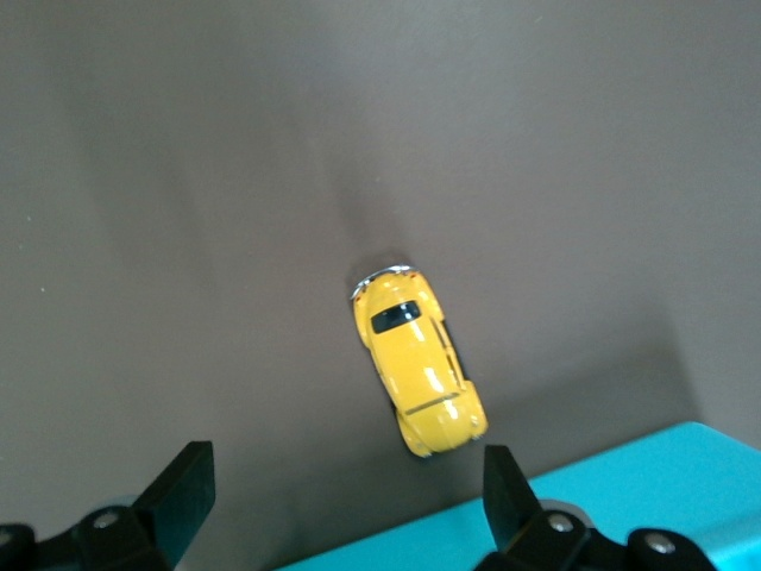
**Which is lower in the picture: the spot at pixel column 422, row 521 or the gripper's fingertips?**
In the picture, the spot at pixel column 422, row 521 appears lower than the gripper's fingertips.

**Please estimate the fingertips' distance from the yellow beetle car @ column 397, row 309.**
Something like 9.2 cm.

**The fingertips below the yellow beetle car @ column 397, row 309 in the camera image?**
Yes.

